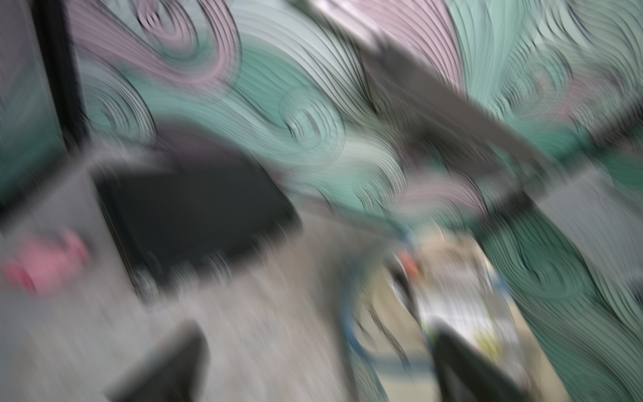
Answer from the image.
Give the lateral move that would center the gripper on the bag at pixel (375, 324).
right by 78 mm
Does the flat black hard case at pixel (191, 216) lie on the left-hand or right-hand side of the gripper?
left
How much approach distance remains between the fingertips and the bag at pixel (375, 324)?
roughly 138 mm
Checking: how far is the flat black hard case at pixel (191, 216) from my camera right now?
roughly 369 mm
